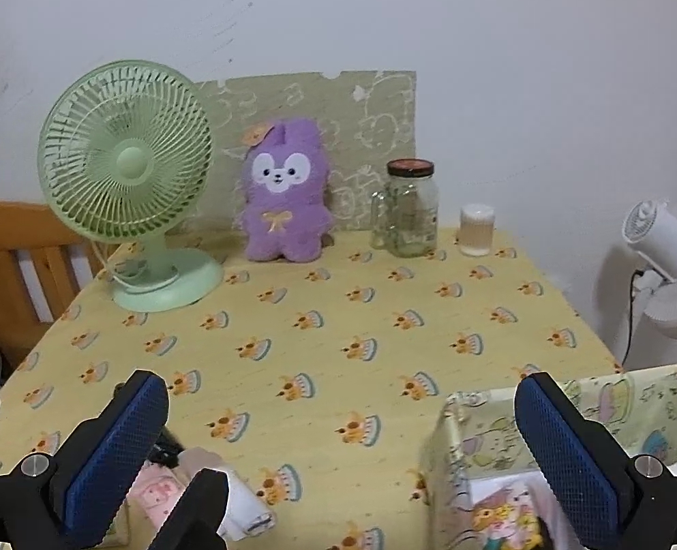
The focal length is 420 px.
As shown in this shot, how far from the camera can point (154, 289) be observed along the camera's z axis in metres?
0.542

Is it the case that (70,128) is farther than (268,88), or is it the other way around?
(268,88)

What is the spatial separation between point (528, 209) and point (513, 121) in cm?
17.2

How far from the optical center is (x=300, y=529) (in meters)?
0.261

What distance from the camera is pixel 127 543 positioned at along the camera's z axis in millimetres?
236

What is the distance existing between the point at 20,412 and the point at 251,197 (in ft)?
1.475

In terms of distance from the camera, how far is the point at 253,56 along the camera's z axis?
0.606 metres

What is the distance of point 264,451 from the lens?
12.96 inches

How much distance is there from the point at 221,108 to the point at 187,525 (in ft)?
2.210

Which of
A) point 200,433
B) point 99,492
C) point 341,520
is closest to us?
point 99,492

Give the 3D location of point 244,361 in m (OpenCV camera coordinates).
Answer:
(-0.101, 0.093, 0.438)

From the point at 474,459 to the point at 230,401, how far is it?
0.231 meters

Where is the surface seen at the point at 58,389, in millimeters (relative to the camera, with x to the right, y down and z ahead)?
(-312, 131, 382)

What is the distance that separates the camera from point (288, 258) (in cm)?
64.7

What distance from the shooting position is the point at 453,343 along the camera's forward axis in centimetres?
44.6

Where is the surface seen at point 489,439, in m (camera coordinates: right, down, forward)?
(0.100, 0.111, 0.254)

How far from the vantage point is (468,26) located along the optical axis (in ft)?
1.915

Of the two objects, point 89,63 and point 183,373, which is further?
point 89,63

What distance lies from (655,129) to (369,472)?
852 mm

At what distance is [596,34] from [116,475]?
0.873m

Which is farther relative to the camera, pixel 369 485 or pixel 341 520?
pixel 369 485

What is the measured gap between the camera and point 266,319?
511 millimetres

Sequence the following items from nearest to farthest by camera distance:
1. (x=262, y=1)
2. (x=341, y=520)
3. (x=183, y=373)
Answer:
(x=341, y=520)
(x=183, y=373)
(x=262, y=1)
